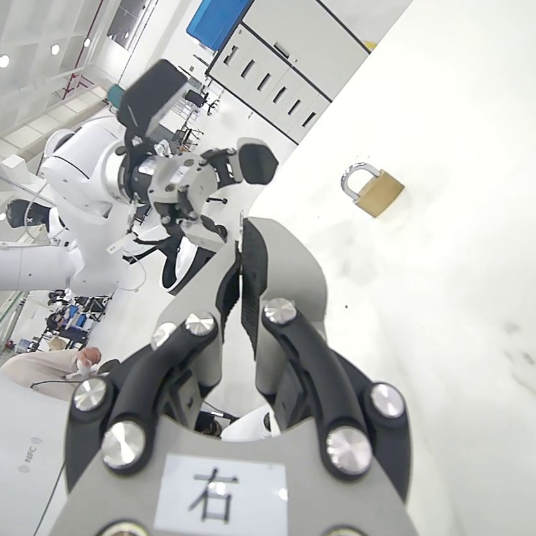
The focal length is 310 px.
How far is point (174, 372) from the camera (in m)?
0.074
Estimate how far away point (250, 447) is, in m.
0.057
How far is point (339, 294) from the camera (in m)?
0.316
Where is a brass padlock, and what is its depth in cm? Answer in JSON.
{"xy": [381, 191], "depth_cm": 31.1}
